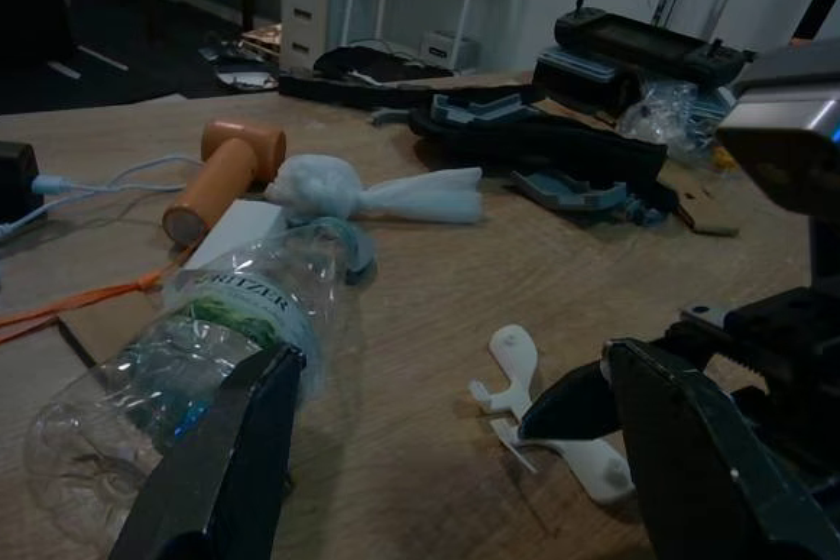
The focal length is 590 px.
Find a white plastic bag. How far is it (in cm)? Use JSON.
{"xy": [314, 184], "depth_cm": 37.4}
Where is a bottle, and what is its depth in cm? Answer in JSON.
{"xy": [103, 433], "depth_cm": 16.9}
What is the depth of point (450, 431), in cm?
26.6
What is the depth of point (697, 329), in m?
0.224
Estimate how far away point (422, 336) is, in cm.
31.7
